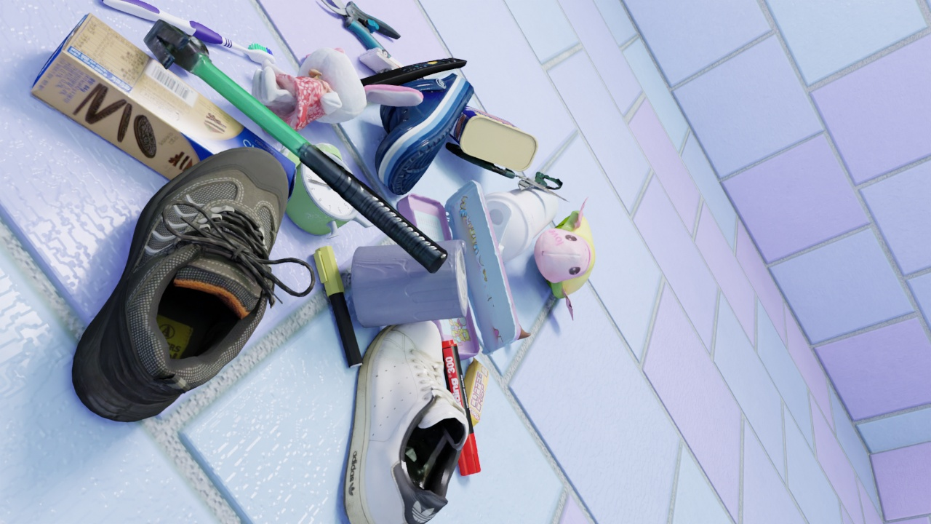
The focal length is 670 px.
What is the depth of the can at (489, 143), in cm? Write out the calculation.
Opposite edges: (455, 125), (534, 157)
True span parallel to the image plane ≈ 12.4 cm
Span in the image = √((534 − 455)² + (157 − 125)²) = 85 px
Depth = focal length × true span / span in the image = 670 × 12.4 / 85 = 97.7 cm
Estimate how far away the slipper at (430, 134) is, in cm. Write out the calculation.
Opposite edges: (458, 73), (383, 184)
True span parallel to the image plane ≈ 17.1 cm
Span in the image = √((458 − 383)² + (184 − 73)²) = 134 px
Depth = focal length × true span / span in the image = 670 × 17.1 / 134 = 85.5 cm
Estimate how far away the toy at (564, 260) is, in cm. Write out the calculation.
Opposite edges: (585, 201), (572, 318)
True span parallel to the image plane ≈ 18.2 cm
Span in the image = √((585 − 572)² + (318 − 201)²) = 118 px
Depth = focal length × true span / span in the image = 670 × 18.2 / 118 = 103.3 cm
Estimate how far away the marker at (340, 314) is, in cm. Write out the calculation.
Opposite edges: (321, 247), (355, 365)
True span parallel to the image plane ≈ 12.2 cm
Span in the image = √((355 − 321)² + (365 − 247)²) = 123 px
Depth = focal length × true span / span in the image = 670 × 12.2 / 123 = 66.5 cm
